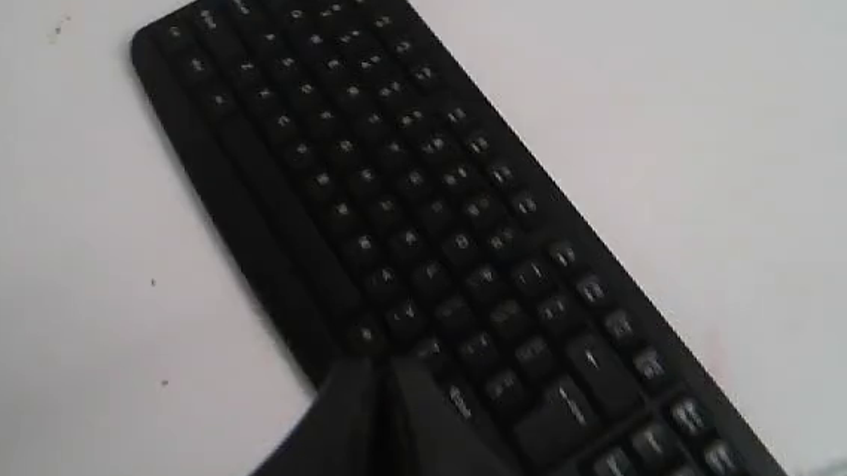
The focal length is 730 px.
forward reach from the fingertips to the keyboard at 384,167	0.240 m
